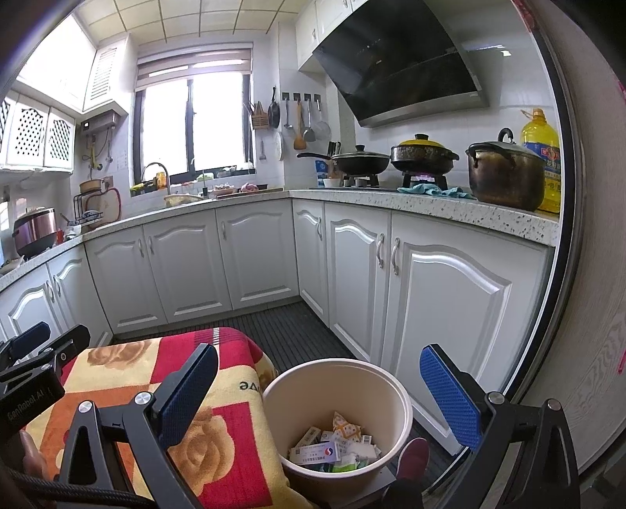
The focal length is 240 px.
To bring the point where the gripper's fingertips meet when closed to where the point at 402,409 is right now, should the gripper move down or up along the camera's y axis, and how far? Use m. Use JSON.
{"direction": "down", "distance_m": 0.190}

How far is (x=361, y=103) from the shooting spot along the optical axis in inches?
45.50

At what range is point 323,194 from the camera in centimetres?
94.5

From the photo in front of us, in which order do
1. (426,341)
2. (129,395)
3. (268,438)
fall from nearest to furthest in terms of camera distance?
(268,438)
(129,395)
(426,341)

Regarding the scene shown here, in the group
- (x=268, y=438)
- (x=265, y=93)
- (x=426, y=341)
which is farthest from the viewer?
(x=265, y=93)

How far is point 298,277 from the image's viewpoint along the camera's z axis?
5.183 feet

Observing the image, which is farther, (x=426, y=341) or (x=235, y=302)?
(x=235, y=302)

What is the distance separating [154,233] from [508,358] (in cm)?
156.7

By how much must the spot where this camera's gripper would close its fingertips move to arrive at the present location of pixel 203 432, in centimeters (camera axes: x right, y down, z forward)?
(-14.7, 16.4, 11.2)

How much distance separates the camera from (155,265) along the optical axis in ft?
3.87

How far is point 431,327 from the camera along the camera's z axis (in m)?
0.57

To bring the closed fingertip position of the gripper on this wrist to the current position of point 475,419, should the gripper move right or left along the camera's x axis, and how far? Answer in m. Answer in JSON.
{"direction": "right", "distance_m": 0.053}

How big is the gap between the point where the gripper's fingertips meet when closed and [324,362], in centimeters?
36.1

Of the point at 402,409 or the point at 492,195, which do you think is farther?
the point at 492,195

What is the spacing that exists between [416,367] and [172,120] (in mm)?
2367

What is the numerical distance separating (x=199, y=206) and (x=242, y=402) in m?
1.19

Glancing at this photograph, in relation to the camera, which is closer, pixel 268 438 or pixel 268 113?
pixel 268 438

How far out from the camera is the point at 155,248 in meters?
1.15

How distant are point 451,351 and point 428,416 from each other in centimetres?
27.2

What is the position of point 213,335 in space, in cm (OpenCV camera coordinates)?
(-20.7, 11.7, 44.9)

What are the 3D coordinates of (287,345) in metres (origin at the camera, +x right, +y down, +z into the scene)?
(-0.146, 0.352, 1.205)

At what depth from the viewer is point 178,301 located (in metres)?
1.31

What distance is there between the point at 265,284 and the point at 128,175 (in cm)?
142.0

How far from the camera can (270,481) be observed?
18.7 cm

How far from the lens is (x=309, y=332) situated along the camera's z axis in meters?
1.30

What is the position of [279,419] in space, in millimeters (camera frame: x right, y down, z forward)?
(-71, 281, 414)

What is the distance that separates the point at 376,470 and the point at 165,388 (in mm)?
322
